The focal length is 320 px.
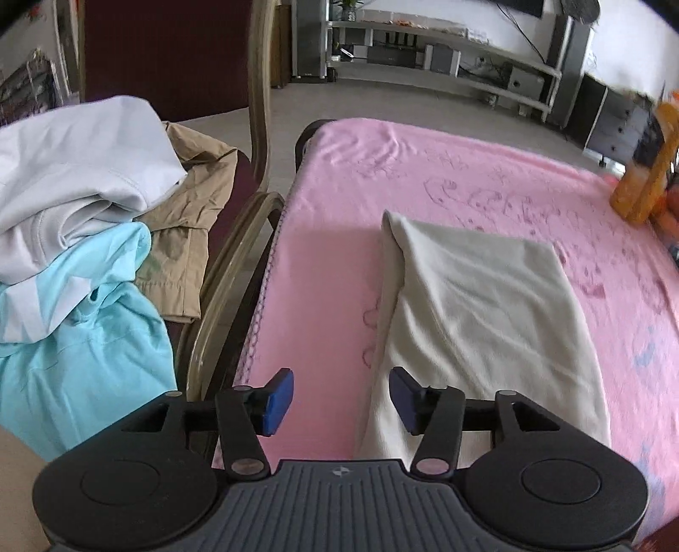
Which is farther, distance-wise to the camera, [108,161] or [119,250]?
[119,250]

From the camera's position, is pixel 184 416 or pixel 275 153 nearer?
pixel 184 416

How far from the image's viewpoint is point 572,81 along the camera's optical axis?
1385 mm

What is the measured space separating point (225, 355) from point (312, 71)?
2243mm

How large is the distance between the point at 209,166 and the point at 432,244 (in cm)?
22.7

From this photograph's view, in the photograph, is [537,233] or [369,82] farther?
[369,82]

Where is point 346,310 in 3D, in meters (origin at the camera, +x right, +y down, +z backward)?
(0.003, 0.008, -0.256)

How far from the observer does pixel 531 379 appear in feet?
0.63

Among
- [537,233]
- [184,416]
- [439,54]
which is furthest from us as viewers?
[439,54]

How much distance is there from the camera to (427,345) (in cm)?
20.3

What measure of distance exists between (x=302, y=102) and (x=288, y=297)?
1755 millimetres

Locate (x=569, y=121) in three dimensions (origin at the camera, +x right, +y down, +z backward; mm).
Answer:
(1714, -1349, -1644)

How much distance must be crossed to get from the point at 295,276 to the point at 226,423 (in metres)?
0.21

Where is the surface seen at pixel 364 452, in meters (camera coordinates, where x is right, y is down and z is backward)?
(0.013, 0.090, -0.171)

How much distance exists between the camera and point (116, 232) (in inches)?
6.65

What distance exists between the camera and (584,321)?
0.22m

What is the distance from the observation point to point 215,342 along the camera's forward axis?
9.50 inches

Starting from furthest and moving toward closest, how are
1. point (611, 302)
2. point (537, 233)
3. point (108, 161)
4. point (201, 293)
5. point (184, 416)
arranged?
1. point (537, 233)
2. point (611, 302)
3. point (201, 293)
4. point (108, 161)
5. point (184, 416)

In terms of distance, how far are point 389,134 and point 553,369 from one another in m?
0.43

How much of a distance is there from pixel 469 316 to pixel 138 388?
0.760 feet

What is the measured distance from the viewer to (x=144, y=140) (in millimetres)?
173

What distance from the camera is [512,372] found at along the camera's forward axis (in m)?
0.20

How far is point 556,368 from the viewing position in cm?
19.5
